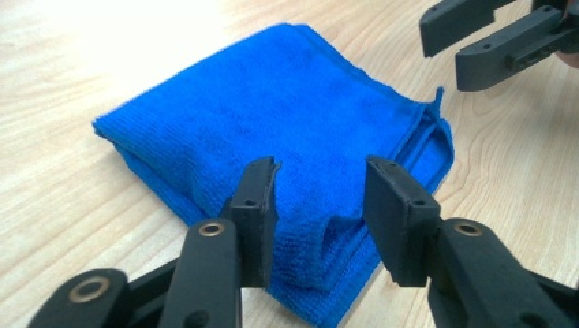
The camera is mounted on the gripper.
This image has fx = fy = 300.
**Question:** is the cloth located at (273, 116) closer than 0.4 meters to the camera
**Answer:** yep

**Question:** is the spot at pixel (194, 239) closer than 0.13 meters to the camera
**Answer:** yep

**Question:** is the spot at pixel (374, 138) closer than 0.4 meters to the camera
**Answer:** yep

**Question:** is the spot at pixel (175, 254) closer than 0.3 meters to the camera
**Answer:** yep

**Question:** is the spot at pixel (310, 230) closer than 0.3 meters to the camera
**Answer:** yep

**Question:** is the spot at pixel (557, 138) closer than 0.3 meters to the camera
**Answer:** yep

